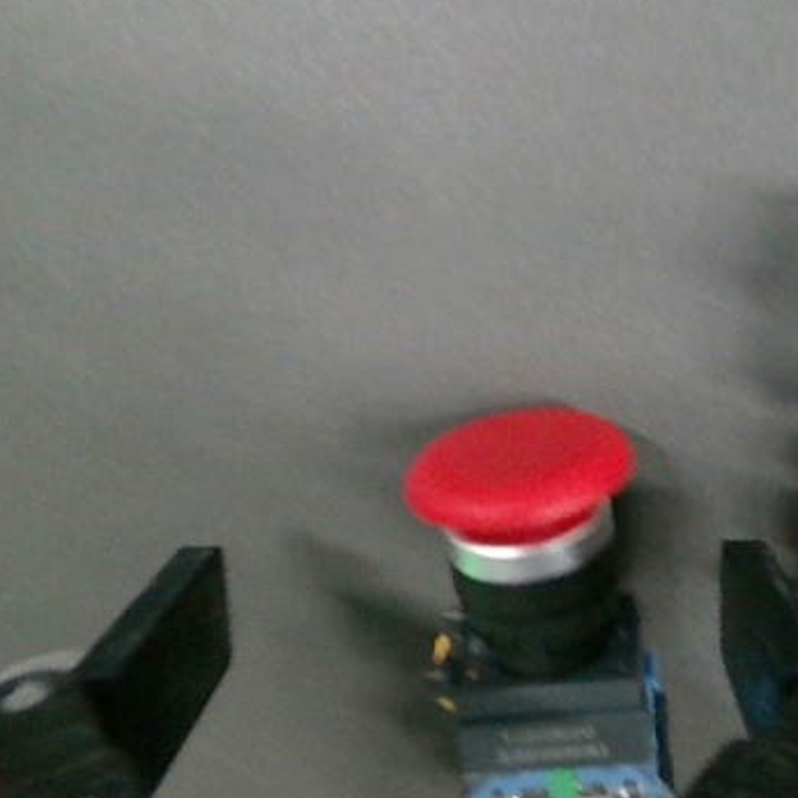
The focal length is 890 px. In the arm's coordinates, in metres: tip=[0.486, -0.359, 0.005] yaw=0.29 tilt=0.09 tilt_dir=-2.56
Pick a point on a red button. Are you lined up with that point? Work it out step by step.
Red button: pixel (530, 571)
Going straight down, the gripper lands at: (477, 606)
Error right in the image ≈ 0.012 m
Error up in the image ≈ 0.014 m
Image right, in the arm's axes = (cos(yaw), sin(yaw)) = (cos(0.29), sin(0.29)) = (0.958, 0.286)
Image up, in the arm's axes = (-sin(yaw), cos(yaw)) = (-0.286, 0.958)
Move = error right × image right + error up × image up = 0.012 × (0.958, 0.286) + 0.014 × (-0.286, 0.958) = (0.007, 0.017) m
New position = tip + move = (0.486, -0.359) + (0.007, 0.017) = (0.493, -0.342) m
Distance to move = √(0.007² + 0.017²) = 0.018 m
Lined up (within 0.02 m)? 0.018 < 0.02, so yes
